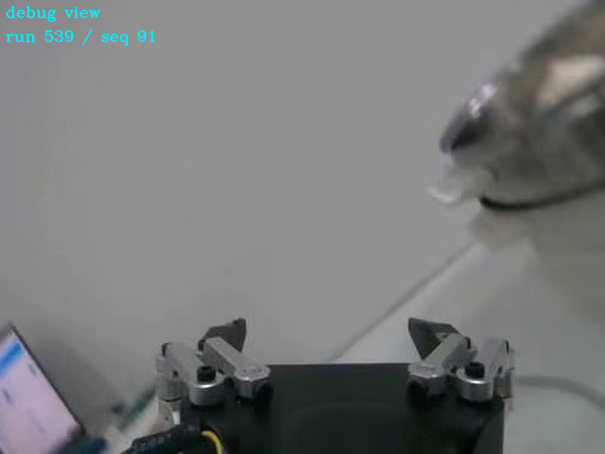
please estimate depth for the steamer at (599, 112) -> It's roughly 10.2 inches from the lens.
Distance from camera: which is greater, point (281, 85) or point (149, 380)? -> Point (149, 380) is deeper.
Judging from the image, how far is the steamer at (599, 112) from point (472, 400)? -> 8.6 inches
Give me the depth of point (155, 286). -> It's 29.6 inches away.
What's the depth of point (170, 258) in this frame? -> Estimated at 29.1 inches.
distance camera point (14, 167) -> Somewhere near 28.4 inches.
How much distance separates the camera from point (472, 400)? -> It's roughly 5.9 inches from the lens.
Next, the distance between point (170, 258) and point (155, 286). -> They're about 2.5 inches apart.
